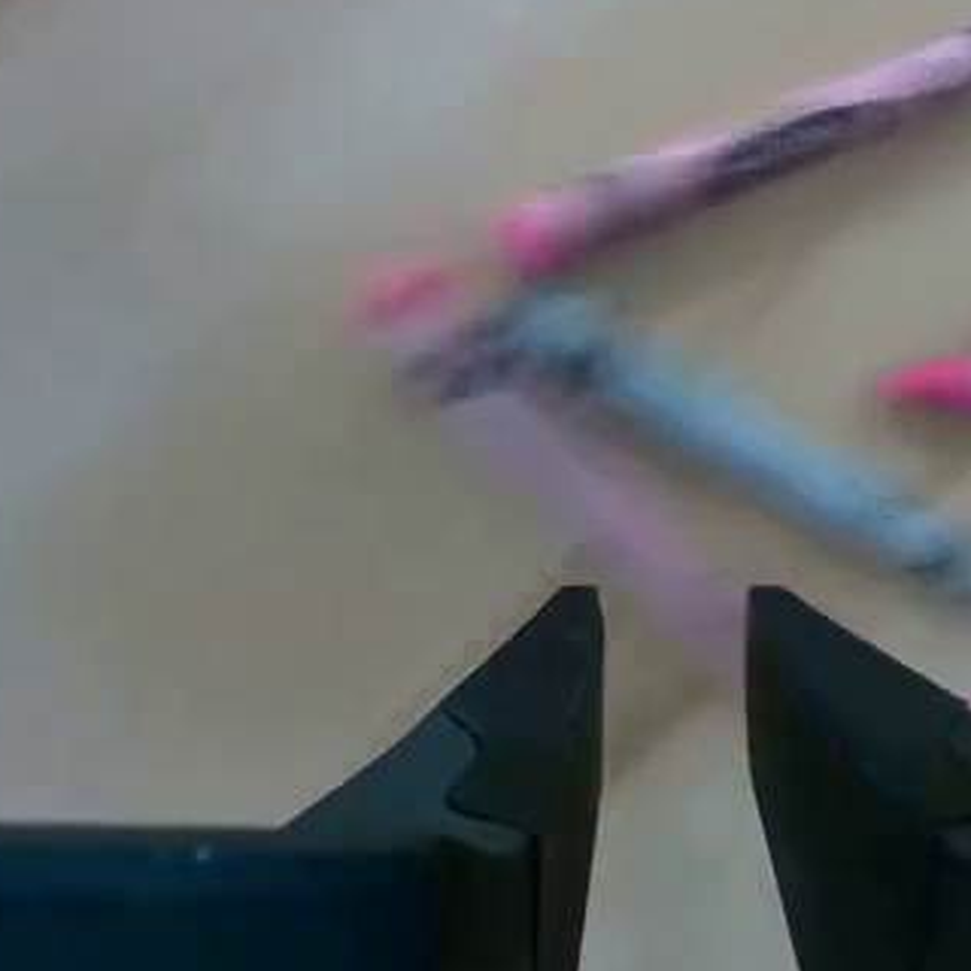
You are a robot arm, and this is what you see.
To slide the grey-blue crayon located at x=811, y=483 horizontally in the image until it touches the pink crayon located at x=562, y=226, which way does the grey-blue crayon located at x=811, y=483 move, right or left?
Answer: left
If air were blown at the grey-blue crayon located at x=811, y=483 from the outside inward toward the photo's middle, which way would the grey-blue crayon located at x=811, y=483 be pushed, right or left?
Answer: left
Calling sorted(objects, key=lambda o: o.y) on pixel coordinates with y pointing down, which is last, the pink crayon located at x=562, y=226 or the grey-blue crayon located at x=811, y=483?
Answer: the grey-blue crayon
